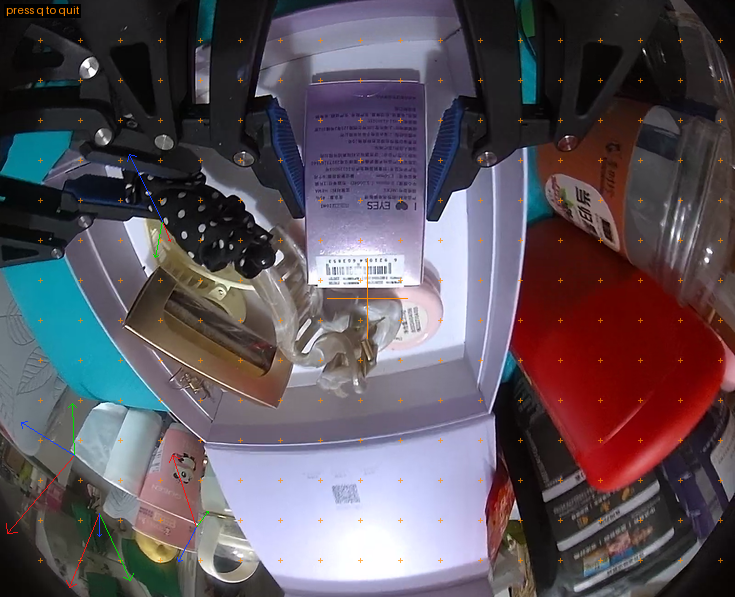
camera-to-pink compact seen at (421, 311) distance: 155 millimeters
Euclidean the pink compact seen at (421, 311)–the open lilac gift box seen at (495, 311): 41 millimeters
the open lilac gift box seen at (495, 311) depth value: 137 millimeters
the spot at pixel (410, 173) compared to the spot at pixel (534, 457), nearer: the spot at pixel (410, 173)
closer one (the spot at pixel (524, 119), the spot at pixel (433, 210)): the spot at pixel (524, 119)
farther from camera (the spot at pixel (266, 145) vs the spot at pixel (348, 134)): the spot at pixel (348, 134)
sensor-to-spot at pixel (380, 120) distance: 92 millimeters
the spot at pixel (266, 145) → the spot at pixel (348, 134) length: 36 millimeters
